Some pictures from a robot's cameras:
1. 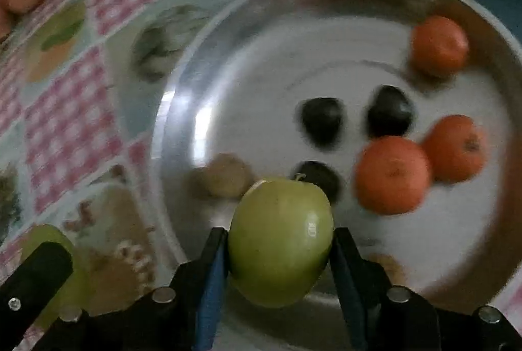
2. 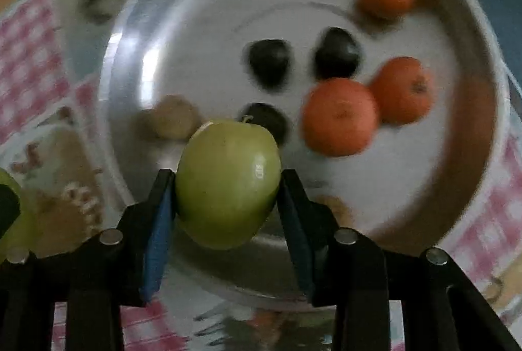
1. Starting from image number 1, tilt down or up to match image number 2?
down
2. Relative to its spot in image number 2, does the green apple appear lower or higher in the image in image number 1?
lower
